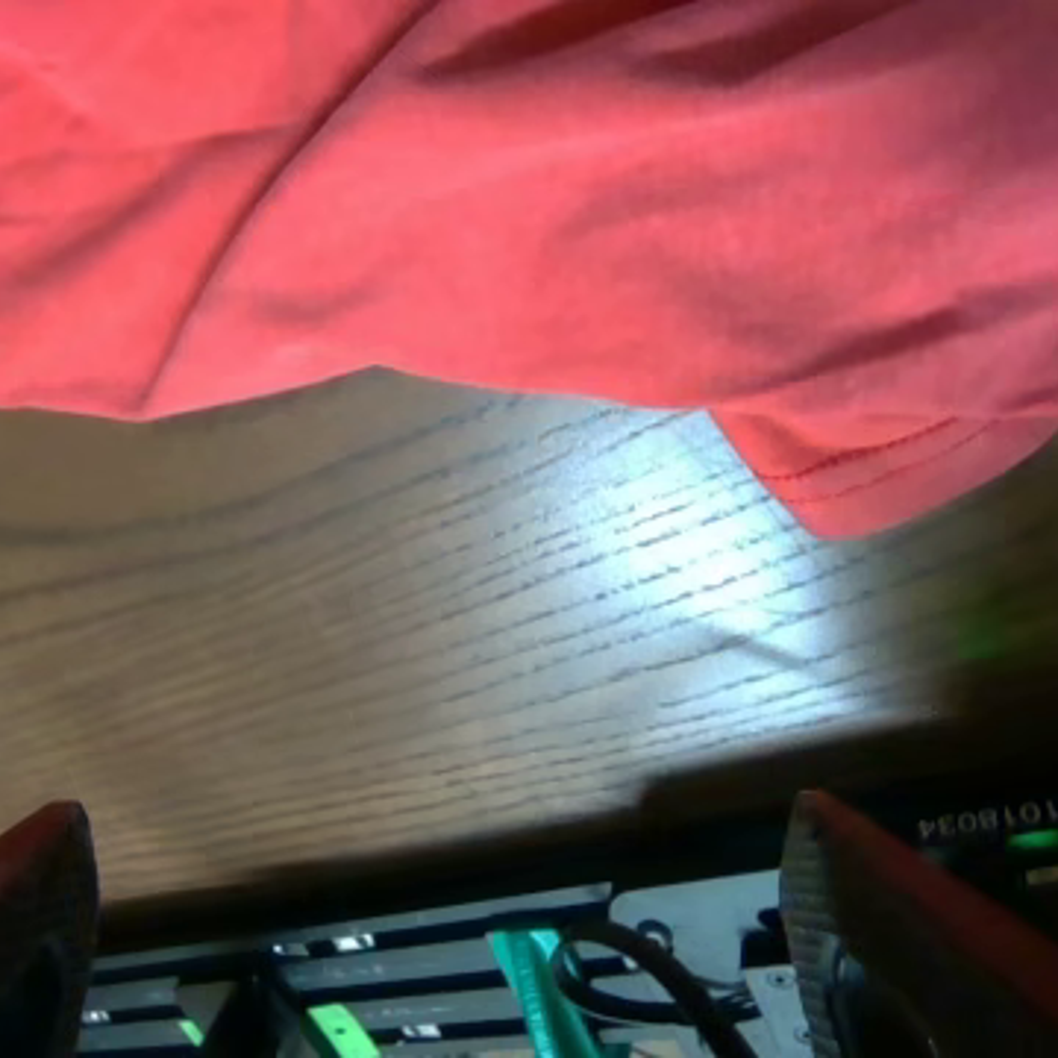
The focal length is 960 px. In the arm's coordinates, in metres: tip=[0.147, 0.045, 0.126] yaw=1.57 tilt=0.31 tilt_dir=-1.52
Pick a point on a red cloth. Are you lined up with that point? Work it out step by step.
Red cloth: at (862, 221)
Spot straight below the gripper: (625, 422)
Error right in the picture: about 0.041 m
Error up in the picture: about 0.049 m
Picture right, in the arm's axes = (cos(yaw), sin(yaw)) = (cos(1.57), sin(1.57)) = (0.001, 1.000)
Picture up, in the arm's axes = (-sin(yaw), cos(yaw)) = (-1.000, 0.001)
Move = error right * picture right + error up * picture up = 0.041 * (0.001, 1.000) + 0.049 * (-1.000, 0.001) = (-0.049, 0.041) m
Goal = tip + move = (0.147, 0.045) + (-0.049, 0.041) = (0.098, 0.086) m
Distance to move = sqrt((-0.049)^2 + 0.041^2) = 0.064 m
Lined up (within 0.02 m)? 0.064 >= 0.02, so no
